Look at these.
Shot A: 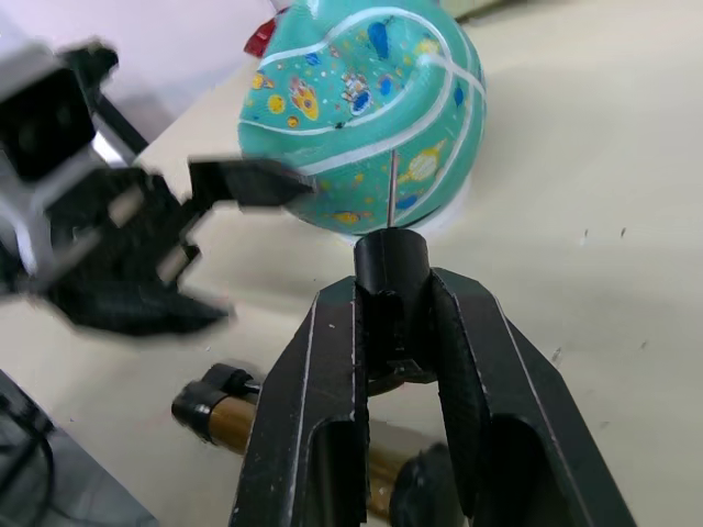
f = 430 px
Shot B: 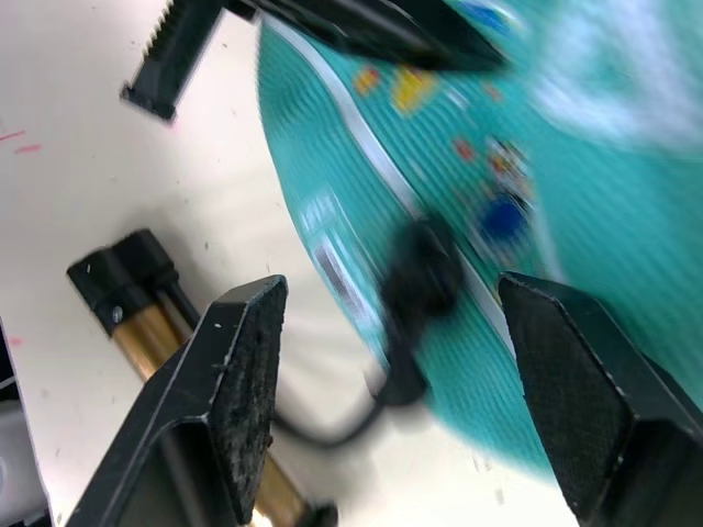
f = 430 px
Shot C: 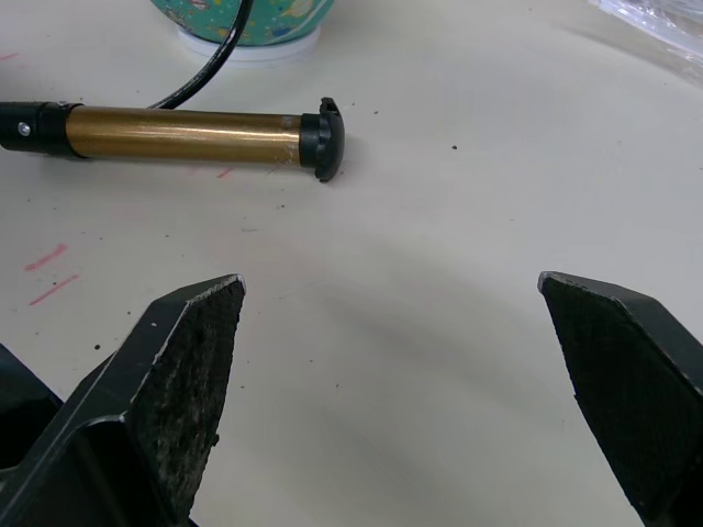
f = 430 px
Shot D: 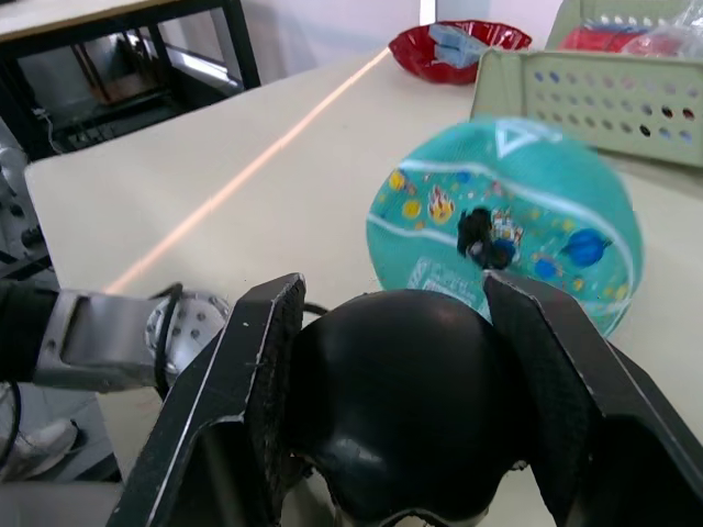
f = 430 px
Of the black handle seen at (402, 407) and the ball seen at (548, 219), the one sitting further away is the ball.
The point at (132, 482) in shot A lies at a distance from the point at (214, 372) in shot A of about 0.09 metres.
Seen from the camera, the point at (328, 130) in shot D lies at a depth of 0.62 metres.
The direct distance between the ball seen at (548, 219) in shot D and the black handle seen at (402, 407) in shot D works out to 0.20 metres.
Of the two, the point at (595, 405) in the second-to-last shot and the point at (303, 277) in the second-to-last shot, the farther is the point at (303, 277) in the second-to-last shot.
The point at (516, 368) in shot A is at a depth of 0.07 metres.
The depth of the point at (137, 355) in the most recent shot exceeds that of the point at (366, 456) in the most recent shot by 0.20 metres.
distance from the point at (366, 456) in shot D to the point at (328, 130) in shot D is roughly 0.60 metres
